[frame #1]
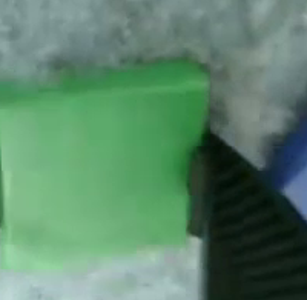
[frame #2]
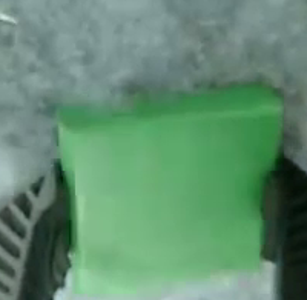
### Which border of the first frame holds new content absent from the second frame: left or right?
Right

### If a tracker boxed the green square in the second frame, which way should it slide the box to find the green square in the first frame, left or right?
Left

